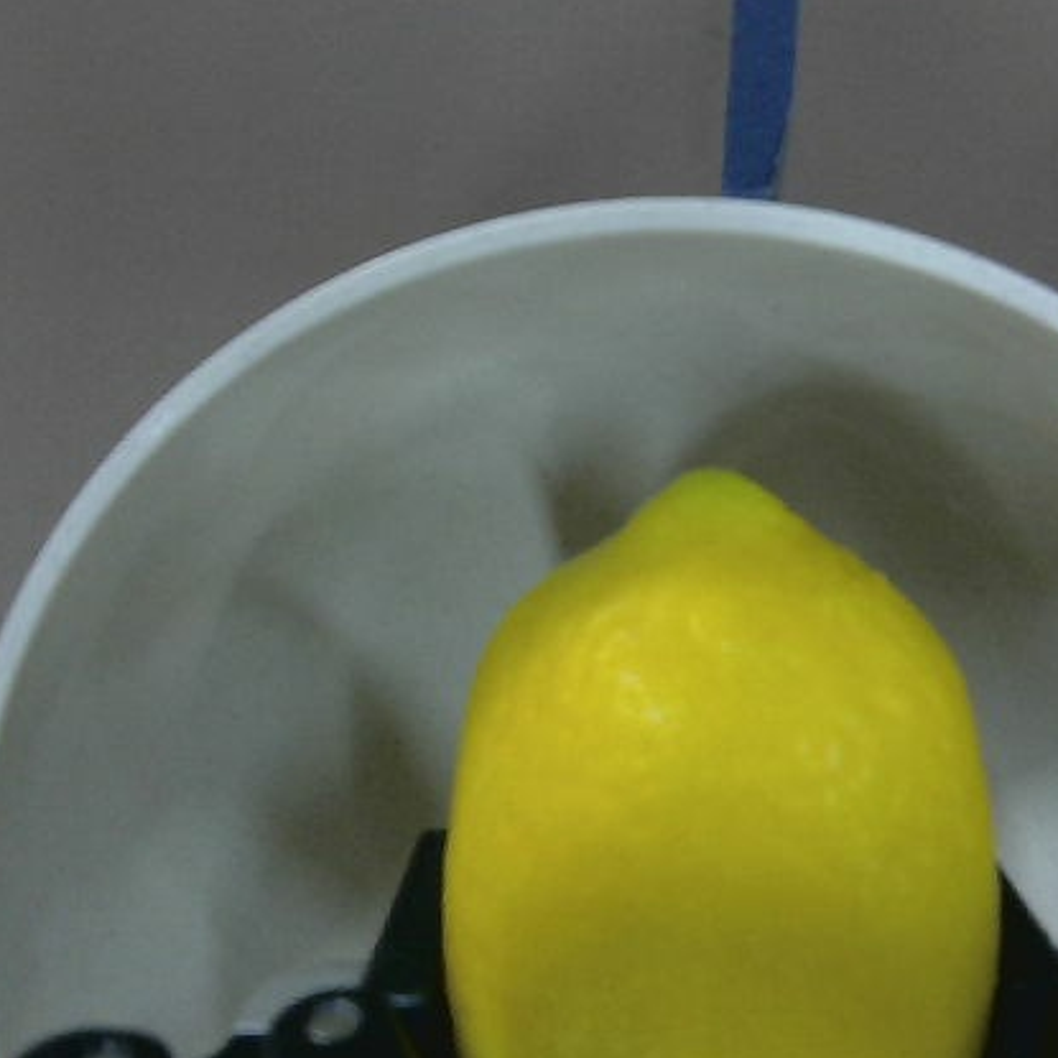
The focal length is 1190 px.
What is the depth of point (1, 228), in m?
0.19
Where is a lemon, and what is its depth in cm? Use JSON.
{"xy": [715, 794], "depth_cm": 11.3}
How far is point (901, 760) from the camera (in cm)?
11.8
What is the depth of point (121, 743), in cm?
14.0
